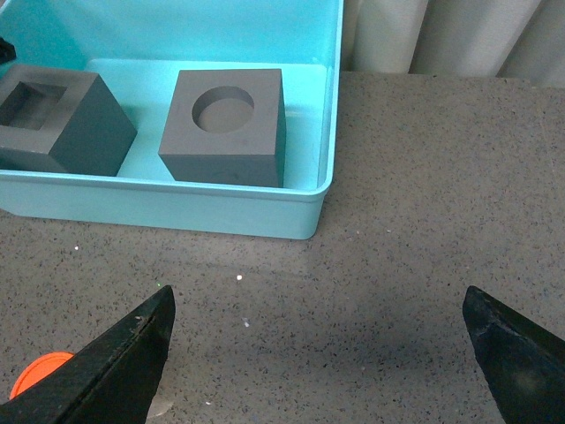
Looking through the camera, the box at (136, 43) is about 409mm away.
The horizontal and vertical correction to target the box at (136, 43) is 182mm left and 40mm up.
